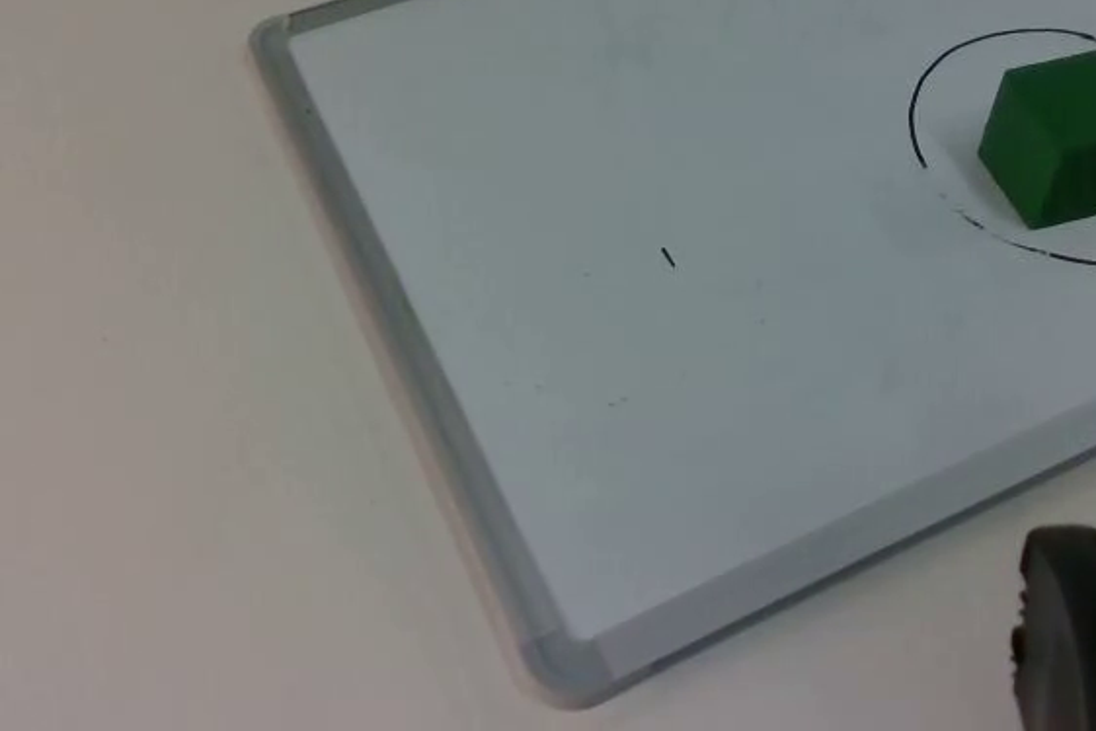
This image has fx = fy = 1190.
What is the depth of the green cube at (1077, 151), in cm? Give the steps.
Real span ≈ 6.7 cm
Opposite edges: (1055, 60), (1092, 214)
Span in pixels = √((1092 - 1055)² + (214 - 60)²) = 158 px
Distance from the camera = focal length × real span / span in pixels = 1190 × 6.7 / 158 = 50.5 cm
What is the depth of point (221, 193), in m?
0.543
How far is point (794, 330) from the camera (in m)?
0.481
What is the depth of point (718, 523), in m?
0.426
